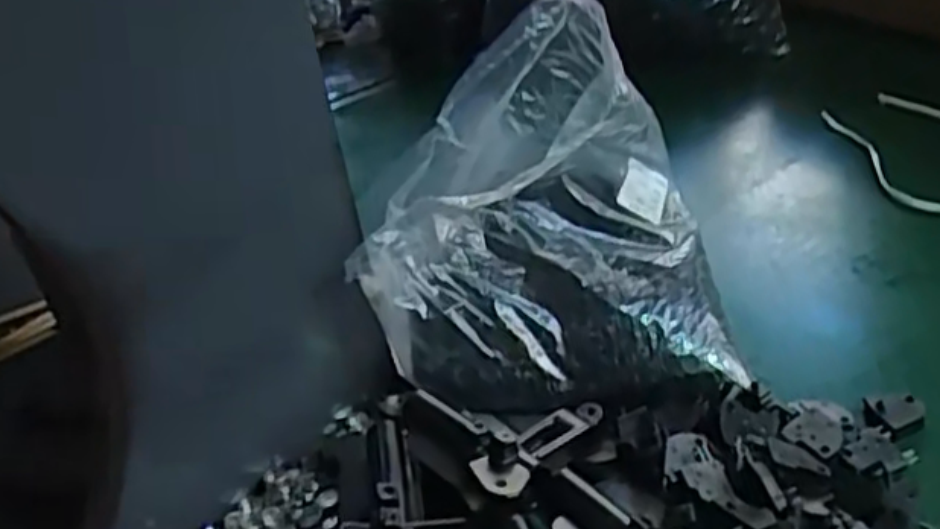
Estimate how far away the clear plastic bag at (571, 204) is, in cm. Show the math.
Endpoints: (542, 0), (683, 380)
Physical size ≈ 22.0 cm
Apparent size = √((683 − 542)² + (380 − 0)²) = 405 px
Focal length ≈ 940 px
Distance from the camera = focal length × physical size / apparent size = 940 × 22.0 / 405 = 51.1 cm
